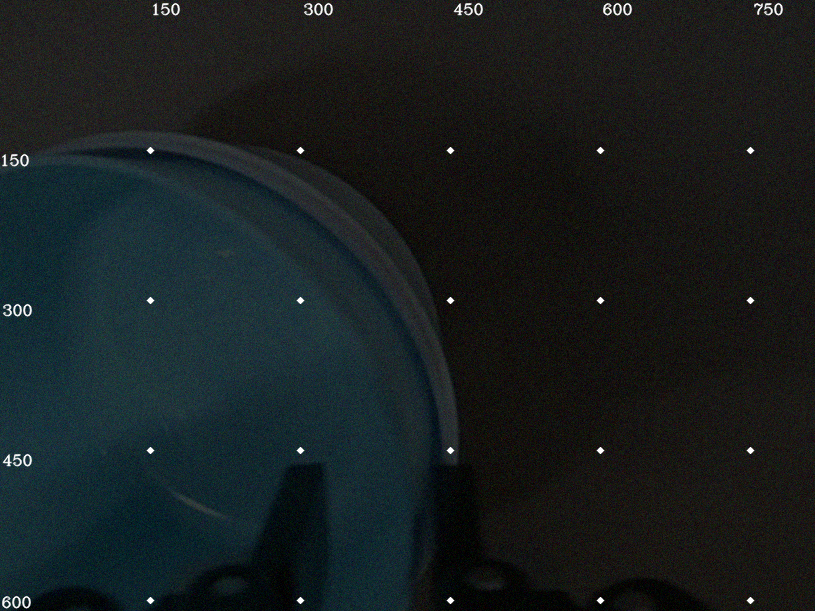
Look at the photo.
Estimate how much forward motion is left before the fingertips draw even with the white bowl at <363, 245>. About 0.4 inches.
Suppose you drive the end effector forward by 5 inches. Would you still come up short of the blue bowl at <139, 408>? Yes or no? No.
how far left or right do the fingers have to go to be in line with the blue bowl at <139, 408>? 2.4 inches to the left.
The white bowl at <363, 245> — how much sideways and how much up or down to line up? 0.1 inches to the left / 2.0 inches up.
